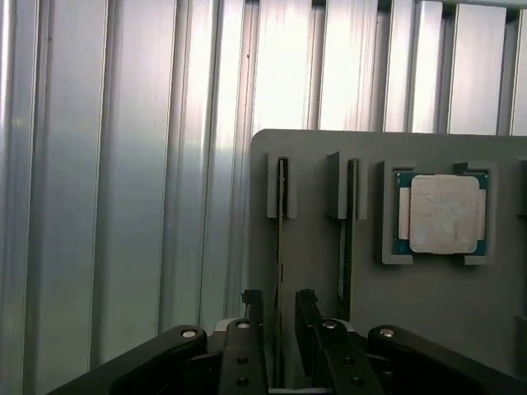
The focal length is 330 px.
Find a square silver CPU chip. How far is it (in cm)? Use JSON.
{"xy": [447, 203], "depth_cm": 17.7}
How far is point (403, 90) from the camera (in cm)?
19.5
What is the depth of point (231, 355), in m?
0.09
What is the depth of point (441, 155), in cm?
18.9
